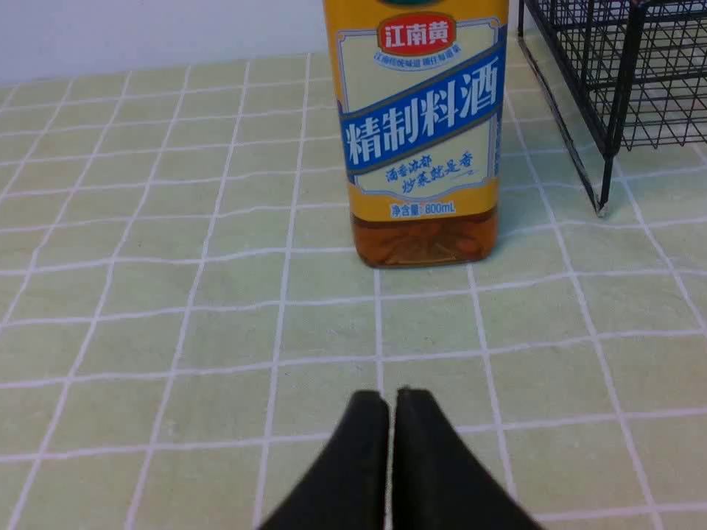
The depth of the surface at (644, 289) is 33 cm.
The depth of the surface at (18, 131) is 52 cm.
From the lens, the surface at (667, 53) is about 50 cm away.
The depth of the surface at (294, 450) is 28 cm.
